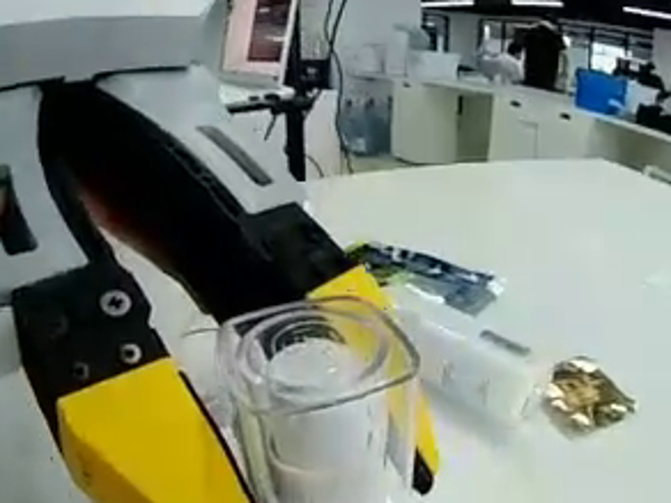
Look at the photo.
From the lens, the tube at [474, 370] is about 24.9 centimetres away.
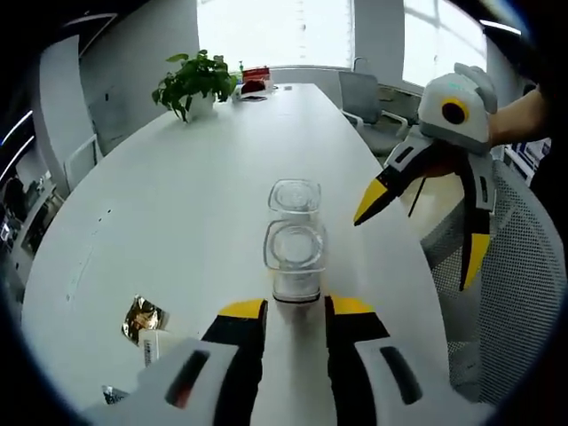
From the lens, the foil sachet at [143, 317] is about 14.6 centimetres away.
